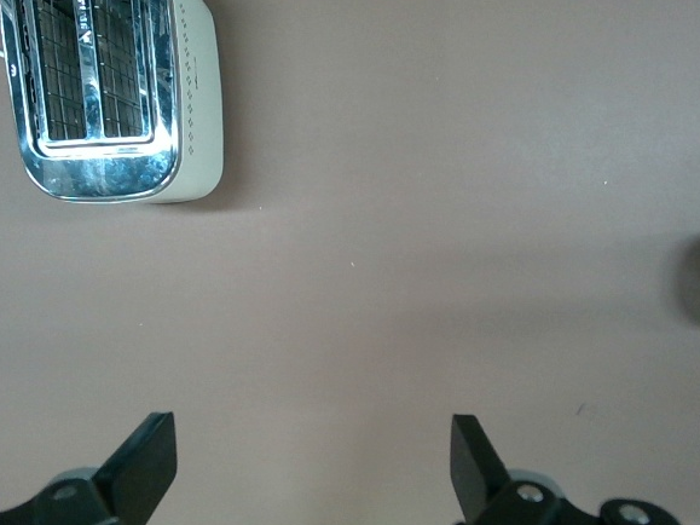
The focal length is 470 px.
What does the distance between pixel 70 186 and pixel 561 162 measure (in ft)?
1.847

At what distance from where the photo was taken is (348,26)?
0.581 metres

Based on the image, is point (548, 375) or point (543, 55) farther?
point (548, 375)

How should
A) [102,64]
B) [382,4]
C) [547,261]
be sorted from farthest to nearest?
[547,261]
[382,4]
[102,64]

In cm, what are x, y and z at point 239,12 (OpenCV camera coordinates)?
(-13.7, -31.0, 57.8)

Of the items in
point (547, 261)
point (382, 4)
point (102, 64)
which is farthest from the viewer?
point (547, 261)

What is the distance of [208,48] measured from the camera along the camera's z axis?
527mm

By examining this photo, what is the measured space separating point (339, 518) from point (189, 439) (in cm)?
24.2

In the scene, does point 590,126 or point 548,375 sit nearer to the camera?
point 590,126

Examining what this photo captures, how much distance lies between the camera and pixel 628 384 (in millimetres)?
645

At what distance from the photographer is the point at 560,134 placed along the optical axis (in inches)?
23.64

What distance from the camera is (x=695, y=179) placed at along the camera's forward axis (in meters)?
0.609

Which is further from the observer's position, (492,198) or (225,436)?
(225,436)

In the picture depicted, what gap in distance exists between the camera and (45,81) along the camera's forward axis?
426 mm

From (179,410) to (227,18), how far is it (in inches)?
20.52

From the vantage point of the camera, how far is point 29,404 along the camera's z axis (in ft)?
2.108

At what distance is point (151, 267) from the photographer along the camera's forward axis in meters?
0.619

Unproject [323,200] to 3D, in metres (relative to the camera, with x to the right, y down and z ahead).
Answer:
(-0.035, -0.080, 0.609)

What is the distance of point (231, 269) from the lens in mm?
620

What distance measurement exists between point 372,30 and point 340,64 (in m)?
0.057

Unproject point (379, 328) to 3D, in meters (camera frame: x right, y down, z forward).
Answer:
(0.039, 0.089, 0.631)

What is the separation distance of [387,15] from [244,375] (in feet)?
1.650

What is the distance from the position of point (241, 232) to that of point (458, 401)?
0.373m
